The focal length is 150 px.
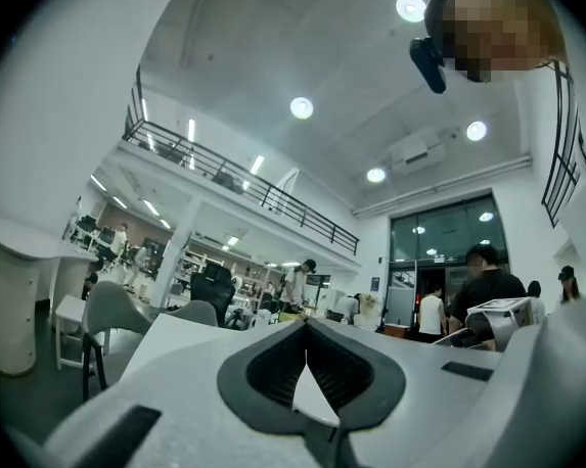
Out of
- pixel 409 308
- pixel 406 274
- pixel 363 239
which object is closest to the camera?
pixel 409 308

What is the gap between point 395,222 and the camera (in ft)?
17.778

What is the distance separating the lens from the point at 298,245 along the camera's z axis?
4.394m

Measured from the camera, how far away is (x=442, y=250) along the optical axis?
356.1cm

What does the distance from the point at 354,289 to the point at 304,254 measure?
7.724 feet

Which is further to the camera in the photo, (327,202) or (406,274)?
(327,202)

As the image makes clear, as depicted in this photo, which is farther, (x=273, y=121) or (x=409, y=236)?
(x=409, y=236)

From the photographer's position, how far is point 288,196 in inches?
178.12

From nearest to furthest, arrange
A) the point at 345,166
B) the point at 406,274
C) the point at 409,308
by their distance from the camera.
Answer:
the point at 409,308
the point at 406,274
the point at 345,166

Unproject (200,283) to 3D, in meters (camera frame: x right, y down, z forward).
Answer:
(-0.953, 0.500, 1.425)

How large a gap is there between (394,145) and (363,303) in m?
4.917

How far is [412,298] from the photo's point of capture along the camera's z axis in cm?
373.8

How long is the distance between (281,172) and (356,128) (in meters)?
3.343

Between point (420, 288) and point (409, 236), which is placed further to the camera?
point (409, 236)

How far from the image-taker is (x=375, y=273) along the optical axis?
485.7 centimetres

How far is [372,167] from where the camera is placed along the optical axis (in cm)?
478.1

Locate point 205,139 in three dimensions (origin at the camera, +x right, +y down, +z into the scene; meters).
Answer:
(-3.506, -3.802, 5.277)

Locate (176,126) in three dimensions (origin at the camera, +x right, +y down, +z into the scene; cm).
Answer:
(-461.3, -432.2, 469.5)

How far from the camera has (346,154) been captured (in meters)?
4.693

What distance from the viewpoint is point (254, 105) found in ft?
11.720

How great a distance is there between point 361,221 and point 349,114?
4.213 meters

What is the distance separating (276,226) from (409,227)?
4731 millimetres

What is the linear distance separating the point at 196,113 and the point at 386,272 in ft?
28.137
